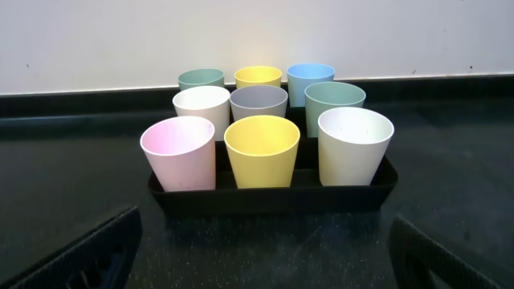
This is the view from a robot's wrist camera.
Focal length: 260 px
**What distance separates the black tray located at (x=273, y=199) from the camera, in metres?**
0.265 m

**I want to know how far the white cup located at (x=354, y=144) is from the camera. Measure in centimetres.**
23.9 cm

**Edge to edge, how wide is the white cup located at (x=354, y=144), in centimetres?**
6.4 cm

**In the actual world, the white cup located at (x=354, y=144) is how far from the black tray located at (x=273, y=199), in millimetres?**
95 mm

